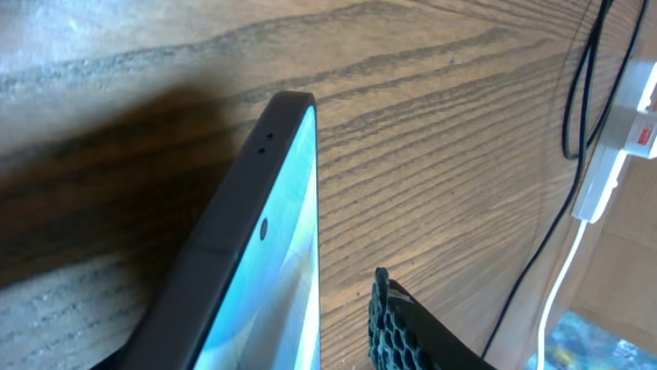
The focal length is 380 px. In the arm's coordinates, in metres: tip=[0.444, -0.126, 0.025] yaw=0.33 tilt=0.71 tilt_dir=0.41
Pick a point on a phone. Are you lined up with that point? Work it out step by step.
Phone: at (231, 317)
Where the gripper would land if lowered straight down: (301, 295)
Error right in the picture ≈ -0.028 m
Error up in the picture ≈ 0.024 m (measured parallel to the ground, though from here the point appears below the landing spot)
Picture right, in the arm's axes = (cos(yaw), sin(yaw)) = (cos(0.33), sin(0.33)) = (0.946, 0.324)
Picture up, in the arm's axes = (-sin(yaw), cos(yaw)) = (-0.324, 0.946)
Move = error right * picture right + error up * picture up = -0.028 * (0.946, 0.324) + 0.024 * (-0.324, 0.946) = (-0.034, 0.014) m
Target = tip + move = (0.444, -0.126) + (-0.034, 0.014) = (0.410, -0.112) m
Length of the move = sqrt((-0.034)^2 + 0.014^2) = 0.037 m
Lined up (within 0.02 m)? 0.037 >= 0.02, so no
